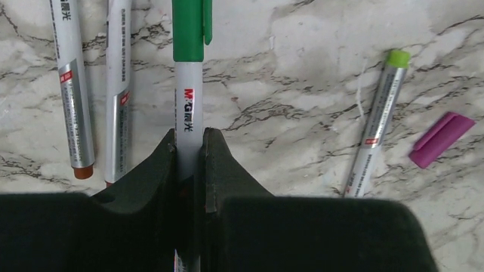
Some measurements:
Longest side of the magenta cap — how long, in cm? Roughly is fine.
4 cm

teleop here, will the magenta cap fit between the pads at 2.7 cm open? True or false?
true

